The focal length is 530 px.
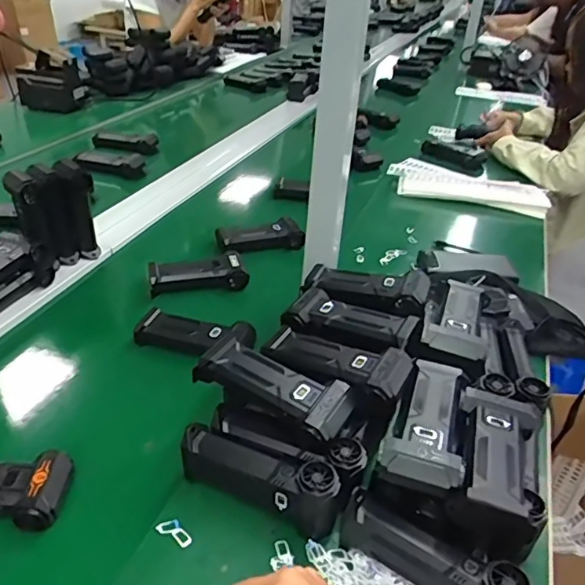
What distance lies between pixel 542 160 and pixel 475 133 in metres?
0.379

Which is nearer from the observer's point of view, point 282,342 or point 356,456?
point 356,456

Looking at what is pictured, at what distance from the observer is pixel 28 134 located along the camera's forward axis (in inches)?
61.50

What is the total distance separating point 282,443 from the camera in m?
0.511

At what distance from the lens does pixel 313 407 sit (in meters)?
0.499

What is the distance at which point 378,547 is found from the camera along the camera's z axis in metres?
0.459

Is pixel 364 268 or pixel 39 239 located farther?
pixel 364 268

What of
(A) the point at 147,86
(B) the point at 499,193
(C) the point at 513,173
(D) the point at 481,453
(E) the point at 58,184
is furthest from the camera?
(A) the point at 147,86

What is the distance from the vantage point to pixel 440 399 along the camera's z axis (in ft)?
1.691

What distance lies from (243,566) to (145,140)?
3.680ft

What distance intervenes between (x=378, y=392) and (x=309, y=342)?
104mm

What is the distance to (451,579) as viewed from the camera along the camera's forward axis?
1.371 ft

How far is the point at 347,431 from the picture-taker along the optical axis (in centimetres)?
52.5

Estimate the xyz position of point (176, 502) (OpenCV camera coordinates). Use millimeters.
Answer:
(-114, 207, 514)

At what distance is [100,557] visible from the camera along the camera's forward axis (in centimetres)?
48.1

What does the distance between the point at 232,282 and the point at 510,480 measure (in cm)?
52.5

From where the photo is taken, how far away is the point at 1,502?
0.488 metres

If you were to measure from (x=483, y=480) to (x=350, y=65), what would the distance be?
46.7cm

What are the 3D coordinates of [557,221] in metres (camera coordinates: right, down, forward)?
(0.674, -0.180, 1.364)

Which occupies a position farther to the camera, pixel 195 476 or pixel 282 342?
pixel 282 342

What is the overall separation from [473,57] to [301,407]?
230.8 cm

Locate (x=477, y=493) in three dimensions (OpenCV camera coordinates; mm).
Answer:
(147, 160, 423)

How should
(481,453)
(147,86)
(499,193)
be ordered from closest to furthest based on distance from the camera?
(481,453), (499,193), (147,86)
